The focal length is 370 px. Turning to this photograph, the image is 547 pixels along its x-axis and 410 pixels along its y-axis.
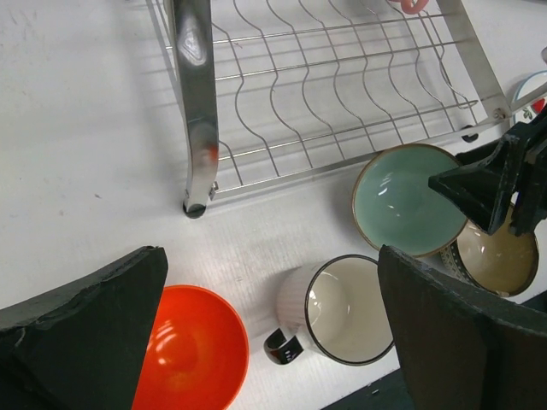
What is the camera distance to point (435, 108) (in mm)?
496

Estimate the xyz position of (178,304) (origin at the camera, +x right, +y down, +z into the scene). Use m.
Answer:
(-0.084, 0.087, 0.325)

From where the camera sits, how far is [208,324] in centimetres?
33.3

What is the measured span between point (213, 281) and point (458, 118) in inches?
15.37

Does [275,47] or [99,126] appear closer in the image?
[99,126]

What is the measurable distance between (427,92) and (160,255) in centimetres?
46.5

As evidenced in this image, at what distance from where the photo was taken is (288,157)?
42.2 centimetres

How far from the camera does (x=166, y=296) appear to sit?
31.5 cm

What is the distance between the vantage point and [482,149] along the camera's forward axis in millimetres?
342

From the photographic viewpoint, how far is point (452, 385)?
0.284 feet

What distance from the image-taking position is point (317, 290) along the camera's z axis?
38.9 centimetres

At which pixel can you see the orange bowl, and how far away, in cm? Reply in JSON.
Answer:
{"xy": [189, 350], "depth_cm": 33.5}

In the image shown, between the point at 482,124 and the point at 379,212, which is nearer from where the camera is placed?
the point at 379,212

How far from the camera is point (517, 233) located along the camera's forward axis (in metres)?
0.30

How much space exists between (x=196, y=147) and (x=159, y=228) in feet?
0.52

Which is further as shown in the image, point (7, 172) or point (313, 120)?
point (313, 120)

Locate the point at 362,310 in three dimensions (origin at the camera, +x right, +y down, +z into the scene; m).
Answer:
(0.088, 0.104, 0.364)

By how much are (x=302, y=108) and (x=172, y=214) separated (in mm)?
196
